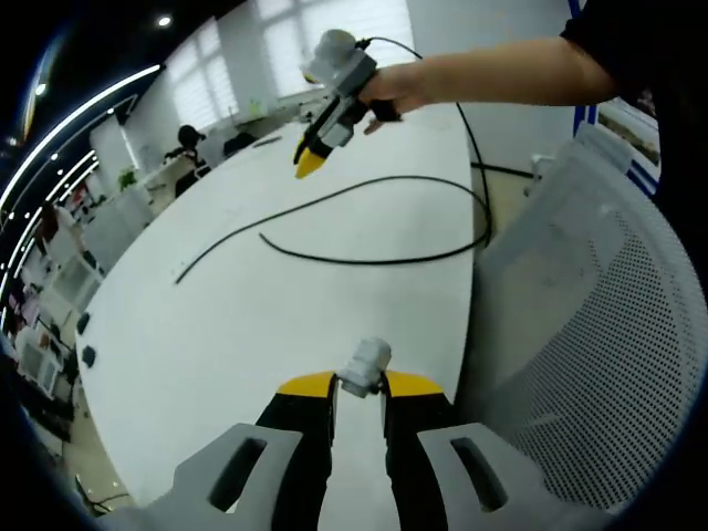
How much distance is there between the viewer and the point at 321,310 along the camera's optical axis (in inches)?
12.18

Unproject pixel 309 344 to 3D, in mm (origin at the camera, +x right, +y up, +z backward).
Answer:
(-60, -95, -276)

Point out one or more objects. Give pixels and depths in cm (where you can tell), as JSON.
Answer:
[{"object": "black cable", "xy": [366, 262]}, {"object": "small grey cable gland", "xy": [363, 363]}, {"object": "white table", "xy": [221, 333], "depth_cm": 30.2}]

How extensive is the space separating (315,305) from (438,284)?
0.562ft

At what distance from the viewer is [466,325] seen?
26.0cm

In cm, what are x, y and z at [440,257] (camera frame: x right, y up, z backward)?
(12.6, 1.6, -33.9)

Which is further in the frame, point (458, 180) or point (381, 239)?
point (458, 180)

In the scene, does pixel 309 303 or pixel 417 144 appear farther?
pixel 417 144

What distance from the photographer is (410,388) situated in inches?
3.41

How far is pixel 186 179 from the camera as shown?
5.642 feet

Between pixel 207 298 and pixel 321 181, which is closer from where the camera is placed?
pixel 207 298

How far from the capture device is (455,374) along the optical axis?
22.3cm

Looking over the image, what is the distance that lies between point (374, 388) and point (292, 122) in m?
1.705

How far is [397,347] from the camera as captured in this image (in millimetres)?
258

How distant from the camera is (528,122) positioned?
4.576 ft

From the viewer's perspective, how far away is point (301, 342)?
28.1 cm

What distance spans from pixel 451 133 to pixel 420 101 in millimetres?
695

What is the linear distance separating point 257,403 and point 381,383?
209mm
